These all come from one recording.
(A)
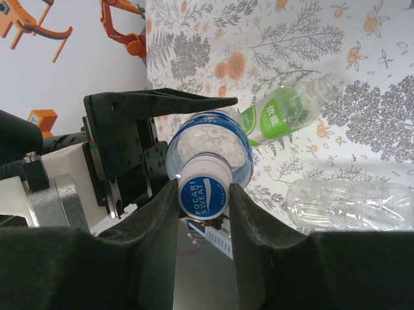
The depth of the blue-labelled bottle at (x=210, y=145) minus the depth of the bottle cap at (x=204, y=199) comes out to 29 mm.
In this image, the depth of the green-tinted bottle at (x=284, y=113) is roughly 315 mm.
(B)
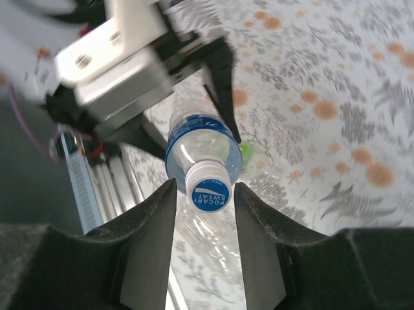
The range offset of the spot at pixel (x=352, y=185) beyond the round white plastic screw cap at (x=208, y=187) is 252 mm.
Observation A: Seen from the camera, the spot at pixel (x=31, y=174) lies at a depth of 128 mm.
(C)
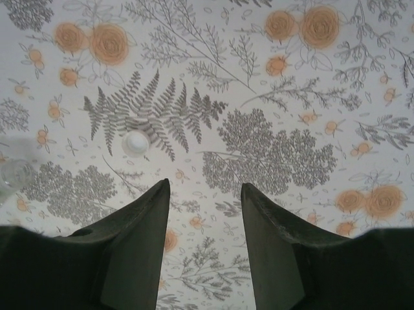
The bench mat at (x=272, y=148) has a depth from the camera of 292 mm.
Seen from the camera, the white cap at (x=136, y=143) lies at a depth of 284 mm.
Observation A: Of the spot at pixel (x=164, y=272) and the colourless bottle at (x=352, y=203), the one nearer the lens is the spot at pixel (x=164, y=272).
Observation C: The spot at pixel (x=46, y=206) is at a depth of 316 mm.
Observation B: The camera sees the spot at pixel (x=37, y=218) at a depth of 505 mm.
